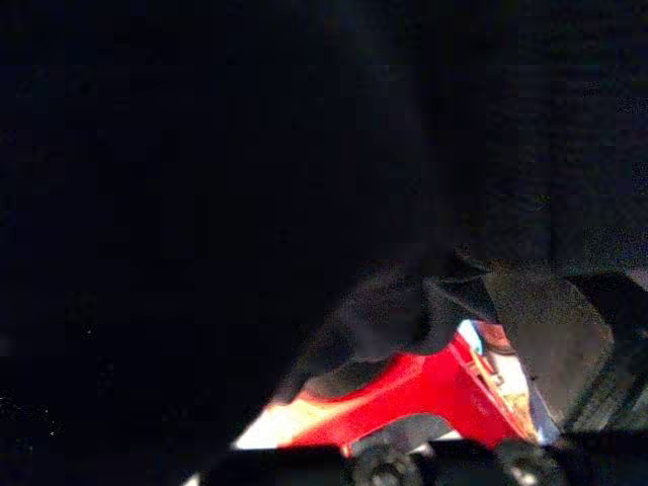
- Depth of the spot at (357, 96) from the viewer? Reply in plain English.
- The estimated depth of the spot at (357, 96) from the camera is 66 millimeters.
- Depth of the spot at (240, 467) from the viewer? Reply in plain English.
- The estimated depth of the spot at (240, 467) from the camera is 64 millimeters.
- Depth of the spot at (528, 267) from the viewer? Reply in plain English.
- The estimated depth of the spot at (528, 267) from the camera is 68 millimeters.
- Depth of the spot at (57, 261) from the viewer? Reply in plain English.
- The estimated depth of the spot at (57, 261) from the camera is 60 millimeters.
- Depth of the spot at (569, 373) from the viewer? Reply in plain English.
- The estimated depth of the spot at (569, 373) from the camera is 71 millimeters.
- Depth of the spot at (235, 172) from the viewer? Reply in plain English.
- The estimated depth of the spot at (235, 172) from the camera is 65 millimeters.
